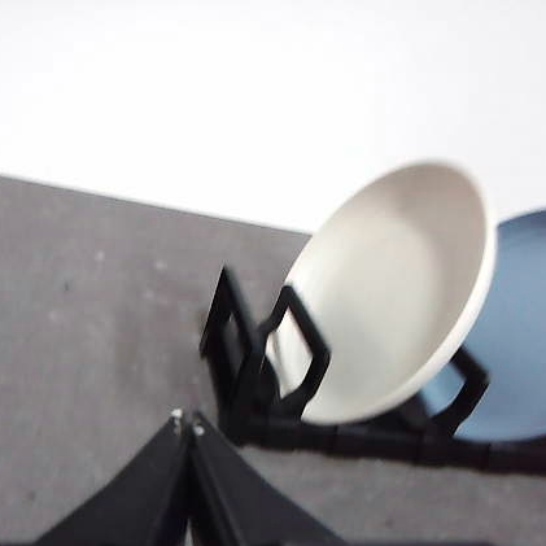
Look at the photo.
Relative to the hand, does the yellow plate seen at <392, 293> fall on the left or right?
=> Pretty sure it's right.
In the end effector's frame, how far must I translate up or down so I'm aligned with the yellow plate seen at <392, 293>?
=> Move the gripper 2.6 in down.
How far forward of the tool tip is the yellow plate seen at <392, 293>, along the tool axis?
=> Around 11.4 in to go.
